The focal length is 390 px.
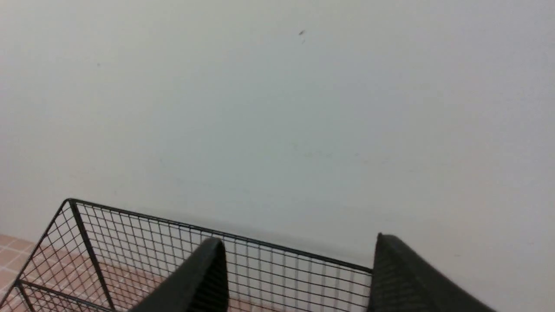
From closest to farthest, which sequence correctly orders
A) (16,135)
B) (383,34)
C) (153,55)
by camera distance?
(383,34) → (153,55) → (16,135)

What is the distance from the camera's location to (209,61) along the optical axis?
42.6 centimetres

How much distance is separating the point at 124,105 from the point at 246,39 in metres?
0.212

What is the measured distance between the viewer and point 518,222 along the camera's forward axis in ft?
1.322

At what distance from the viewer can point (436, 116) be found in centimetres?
37.3

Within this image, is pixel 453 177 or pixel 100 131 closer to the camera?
pixel 453 177

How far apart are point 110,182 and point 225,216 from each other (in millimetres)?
196

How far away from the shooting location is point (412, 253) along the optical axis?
0.101 m

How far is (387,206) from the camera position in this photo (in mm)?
446

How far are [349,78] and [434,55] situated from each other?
78 millimetres

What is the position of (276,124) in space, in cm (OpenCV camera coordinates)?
(-1.1, -4.4, 44.2)

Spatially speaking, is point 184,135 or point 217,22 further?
point 184,135

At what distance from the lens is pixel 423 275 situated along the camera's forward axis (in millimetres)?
89

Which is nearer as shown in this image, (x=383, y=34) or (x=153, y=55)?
(x=383, y=34)

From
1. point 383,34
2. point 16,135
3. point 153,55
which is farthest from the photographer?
point 16,135

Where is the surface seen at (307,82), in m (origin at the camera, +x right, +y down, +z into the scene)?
(0.022, -0.082, 0.399)

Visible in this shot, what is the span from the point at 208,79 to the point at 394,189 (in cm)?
24.0

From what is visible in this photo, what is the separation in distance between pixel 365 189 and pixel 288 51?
0.174 metres

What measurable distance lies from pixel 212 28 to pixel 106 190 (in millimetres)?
344

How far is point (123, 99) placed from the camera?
50.8 centimetres

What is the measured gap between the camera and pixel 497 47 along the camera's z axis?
0.325 meters

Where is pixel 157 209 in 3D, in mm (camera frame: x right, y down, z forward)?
(-194, 70, 596)

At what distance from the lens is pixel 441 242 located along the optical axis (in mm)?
445
